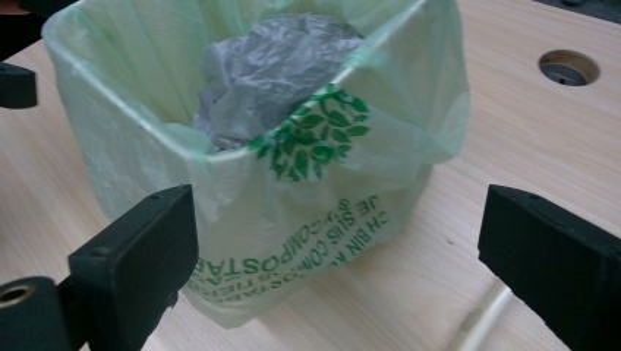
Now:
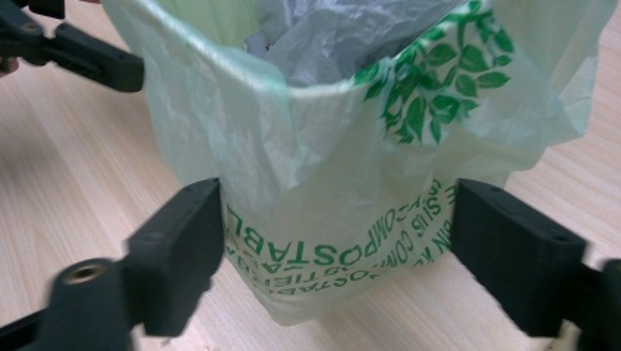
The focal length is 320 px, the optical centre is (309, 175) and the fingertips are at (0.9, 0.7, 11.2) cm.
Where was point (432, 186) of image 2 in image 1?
[342, 204]
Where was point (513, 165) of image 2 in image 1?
[399, 184]
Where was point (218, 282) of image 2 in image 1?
[181, 298]
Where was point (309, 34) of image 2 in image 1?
[237, 100]
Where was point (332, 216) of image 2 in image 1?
[249, 236]
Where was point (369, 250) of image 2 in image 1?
[285, 259]
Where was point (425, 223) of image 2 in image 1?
[341, 232]
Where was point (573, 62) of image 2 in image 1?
[448, 98]
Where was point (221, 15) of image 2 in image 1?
[174, 77]
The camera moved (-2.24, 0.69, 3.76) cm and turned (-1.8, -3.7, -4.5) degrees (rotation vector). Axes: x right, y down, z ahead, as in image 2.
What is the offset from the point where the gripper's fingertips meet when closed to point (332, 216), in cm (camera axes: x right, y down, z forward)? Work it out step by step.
Same point in image 1: (249, 236)
Lens distortion: small
Without the rotation = (249, 236) rotated by (1.8, 3.7, 4.5) degrees = (266, 221)
Parallax in x = 266 - 332 = -66 px
Pixels from centre = 266 - 309 = -43 px
Depth = (focal length * move right - pixels from centre * move ahead) / parallax = (320 * (-2.24) - (-43) * 3.76) / (-66) = (-716.8 - (-161.68)) / (-66) = -555.12 / (-66) = 8.4 cm
Right of the camera = (x - centre x) * depth / focal length = (332 - 309) * 8.4 / 320 = 0.6 cm
Down from the camera = (y - centre y) * depth / focal length = (216 - 175) * 8.4 / 320 = 1.1 cm
From the fingertips = (right, down, depth) - fingertips = (0.6, 1.1, 8.4) - (0.9, 0.7, 11.2) = (-0.3, 0.4, -2.8) cm
Would the fingertips close on that exact spot? maybe
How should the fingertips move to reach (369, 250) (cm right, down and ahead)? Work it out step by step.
Same point in image 1: (285, 259)
Lens distortion: small
Without the rotation = (285, 259) rotated by (1.8, 3.7, 4.5) degrees = (300, 247)
Parallax in x = 300 - 369 = -69 px
Pixels from centre = 300 - 309 = -9 px
Depth = (focal length * move right - pixels from centre * move ahead) / parallax = (320 * (-2.24) - (-9) * 3.76) / (-69) = (-716.8 - (-33.84)) / (-69) = -682.96 / (-69) = 9.9 cm
Right of the camera = (x - centre x) * depth / focal length = (369 - 309) * 9.9 / 320 = 1.9 cm
Down from the camera = (y - centre y) * depth / focal length = (250 - 175) * 9.9 / 320 = 2.3 cm
From the fingertips = (right, down, depth) - fingertips = (1.9, 2.3, 9.9) - (0.9, 0.7, 11.2) = (1.0, 1.6, -1.3) cm
Would the fingertips close on that exact spot? maybe
